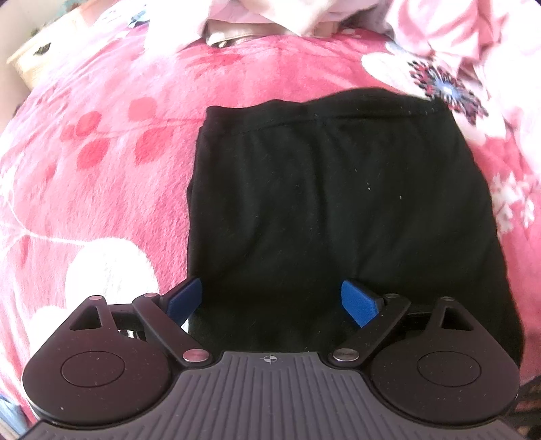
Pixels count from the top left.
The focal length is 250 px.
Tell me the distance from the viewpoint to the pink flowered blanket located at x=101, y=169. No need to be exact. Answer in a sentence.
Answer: Seen from the camera, the pink flowered blanket located at x=101, y=169 lies at a depth of 203 millimetres.
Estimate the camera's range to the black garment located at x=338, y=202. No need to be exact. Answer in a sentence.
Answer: The black garment located at x=338, y=202 appears at a camera distance of 163 millimetres.
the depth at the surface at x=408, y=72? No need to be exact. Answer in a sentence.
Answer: The distance between the camera and the surface at x=408, y=72 comes out to 263 millimetres.
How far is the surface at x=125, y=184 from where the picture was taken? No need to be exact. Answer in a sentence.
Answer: The estimated depth of the surface at x=125, y=184 from the camera is 196 millimetres.
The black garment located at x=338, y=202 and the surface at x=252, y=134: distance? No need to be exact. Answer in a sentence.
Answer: Taking depth into account, the black garment located at x=338, y=202 and the surface at x=252, y=134 are 85 millimetres apart.
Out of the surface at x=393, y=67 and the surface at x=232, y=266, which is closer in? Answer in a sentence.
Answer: Between the surface at x=393, y=67 and the surface at x=232, y=266, the one closer to the camera is the surface at x=232, y=266.
